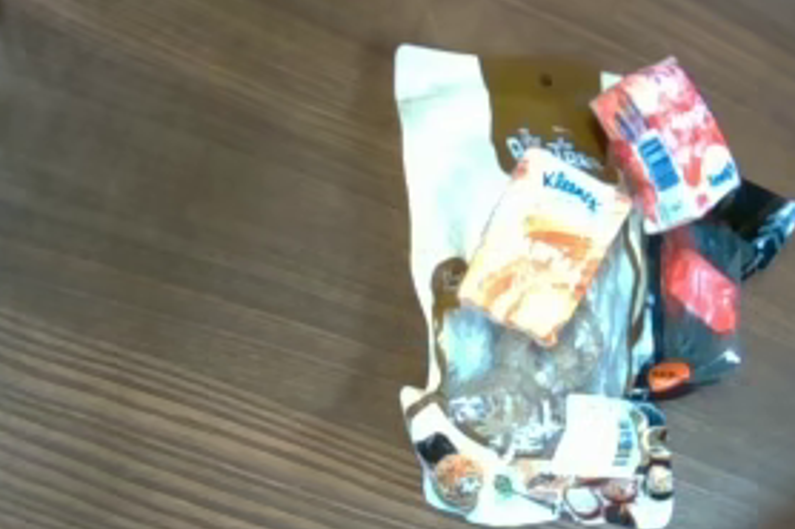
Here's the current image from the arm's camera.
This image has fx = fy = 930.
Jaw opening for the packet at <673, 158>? 51mm.
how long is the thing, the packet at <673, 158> 74mm.
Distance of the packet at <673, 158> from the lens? 431mm.
